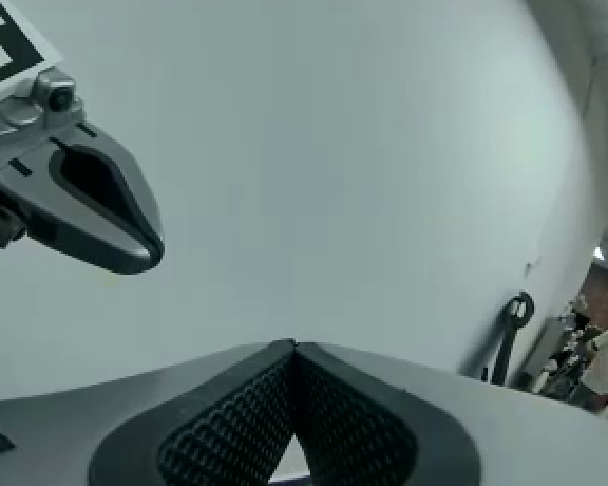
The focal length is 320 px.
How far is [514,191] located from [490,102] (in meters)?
0.47

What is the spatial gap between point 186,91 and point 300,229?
0.40 metres

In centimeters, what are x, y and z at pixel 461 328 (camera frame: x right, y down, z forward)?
(73.6, 42.0, 143.8)

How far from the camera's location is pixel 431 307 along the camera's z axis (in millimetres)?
1213

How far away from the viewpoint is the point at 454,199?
1.03 meters

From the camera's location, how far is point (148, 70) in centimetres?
47.3

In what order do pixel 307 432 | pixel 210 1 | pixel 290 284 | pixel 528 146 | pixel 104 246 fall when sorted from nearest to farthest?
pixel 307 432 → pixel 104 246 → pixel 210 1 → pixel 290 284 → pixel 528 146

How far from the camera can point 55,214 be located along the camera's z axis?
0.460 feet

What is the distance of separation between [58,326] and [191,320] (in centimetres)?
29.1

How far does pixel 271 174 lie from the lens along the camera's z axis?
671 millimetres

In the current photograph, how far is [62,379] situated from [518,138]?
1.68 meters

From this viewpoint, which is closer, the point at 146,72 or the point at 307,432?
the point at 307,432

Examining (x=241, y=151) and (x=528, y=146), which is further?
(x=528, y=146)

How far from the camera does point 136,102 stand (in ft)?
1.59

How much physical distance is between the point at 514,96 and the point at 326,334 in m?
1.10

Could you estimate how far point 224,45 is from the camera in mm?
513

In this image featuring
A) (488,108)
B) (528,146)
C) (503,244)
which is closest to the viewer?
(488,108)

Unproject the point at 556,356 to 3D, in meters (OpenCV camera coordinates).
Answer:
(2.212, 1.082, 2.417)

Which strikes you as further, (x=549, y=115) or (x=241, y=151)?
(x=549, y=115)

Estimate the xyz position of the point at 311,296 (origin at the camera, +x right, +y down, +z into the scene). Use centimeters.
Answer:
(2.0, 14.7, 87.3)

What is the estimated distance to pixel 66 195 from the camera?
148 millimetres

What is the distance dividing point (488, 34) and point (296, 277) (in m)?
0.99

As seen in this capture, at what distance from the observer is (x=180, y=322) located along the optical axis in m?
0.71
